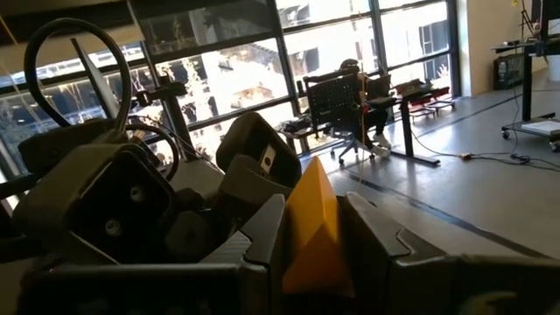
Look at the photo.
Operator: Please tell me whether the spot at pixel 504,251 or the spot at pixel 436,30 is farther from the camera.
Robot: spot at pixel 436,30
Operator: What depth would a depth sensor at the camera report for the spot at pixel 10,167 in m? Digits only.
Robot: 3.14
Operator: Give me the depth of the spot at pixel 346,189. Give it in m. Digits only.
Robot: 2.99
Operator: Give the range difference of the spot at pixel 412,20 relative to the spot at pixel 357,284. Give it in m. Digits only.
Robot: 4.58
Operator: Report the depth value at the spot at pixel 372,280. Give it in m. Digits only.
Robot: 0.07
